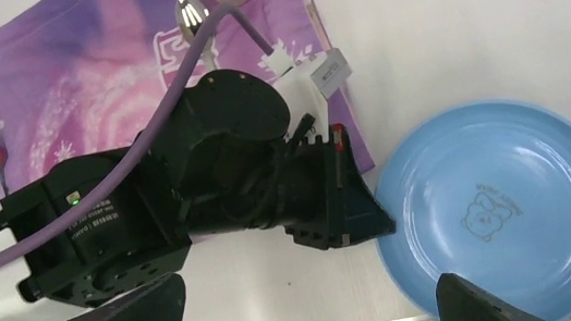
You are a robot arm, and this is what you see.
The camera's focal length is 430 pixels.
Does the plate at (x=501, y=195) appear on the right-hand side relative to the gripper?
Yep.
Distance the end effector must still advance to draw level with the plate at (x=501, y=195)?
Close to 18.4 cm.
